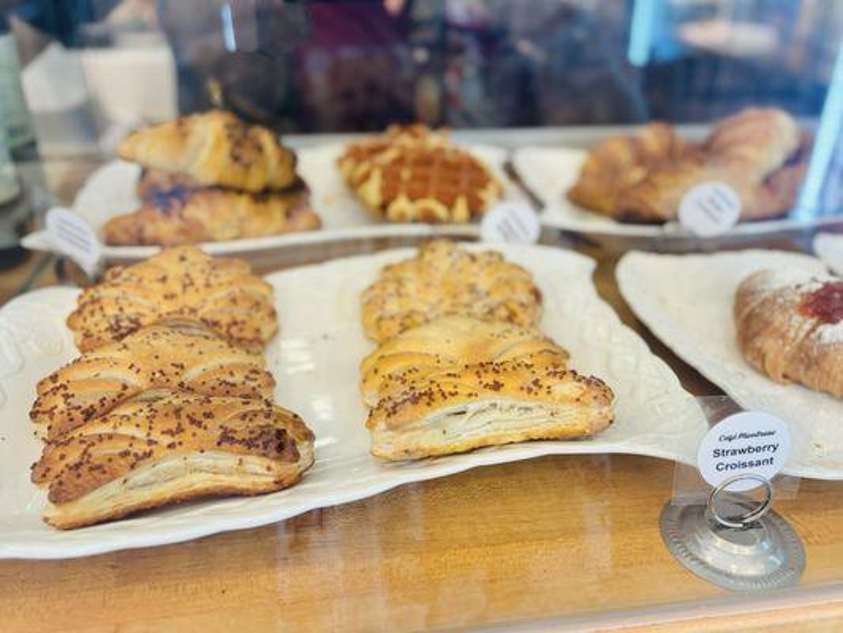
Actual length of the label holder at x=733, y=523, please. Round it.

Roughly 9 centimeters.

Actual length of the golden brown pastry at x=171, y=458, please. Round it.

Roughly 12 centimeters.

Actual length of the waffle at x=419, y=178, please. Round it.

Roughly 11 centimeters.

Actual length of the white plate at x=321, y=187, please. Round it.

Roughly 32 centimeters.

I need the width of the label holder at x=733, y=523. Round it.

That'd be about 6 centimeters.

